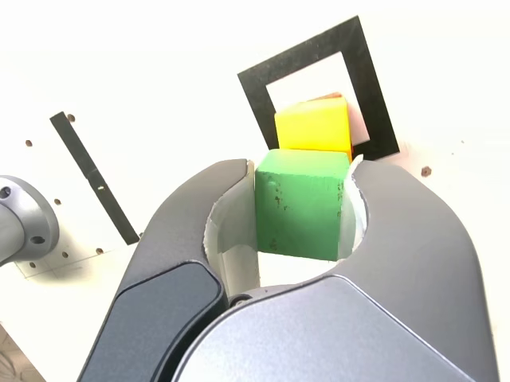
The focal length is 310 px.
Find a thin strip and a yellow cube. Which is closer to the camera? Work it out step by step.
Thin strip: at (92, 176), depth ≈ 31.7 cm
Yellow cube: at (315, 126), depth ≈ 17.4 cm
Compare the depths: 17.4 < 31.7
Closer to the camera: yellow cube
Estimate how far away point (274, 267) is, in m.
0.307
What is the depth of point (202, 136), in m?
0.275
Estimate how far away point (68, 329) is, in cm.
41.7
